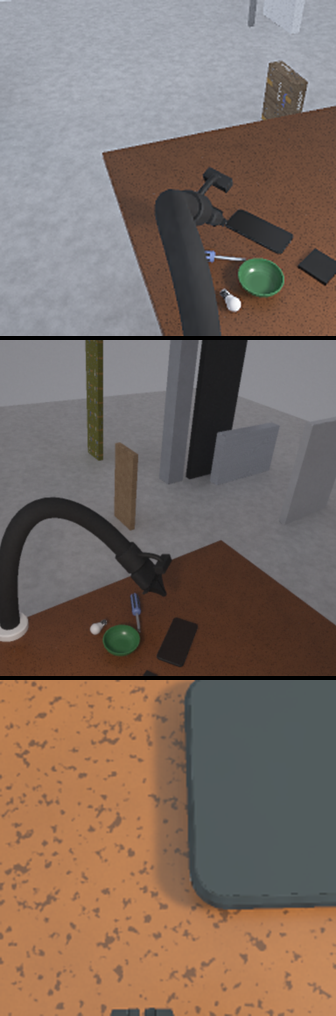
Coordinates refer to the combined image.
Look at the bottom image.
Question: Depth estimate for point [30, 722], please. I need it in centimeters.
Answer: 20.0cm

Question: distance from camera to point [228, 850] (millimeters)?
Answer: 174mm

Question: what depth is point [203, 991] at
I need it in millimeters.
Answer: 169mm

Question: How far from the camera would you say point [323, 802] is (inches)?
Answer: 7.0in

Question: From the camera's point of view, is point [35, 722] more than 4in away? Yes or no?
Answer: Yes

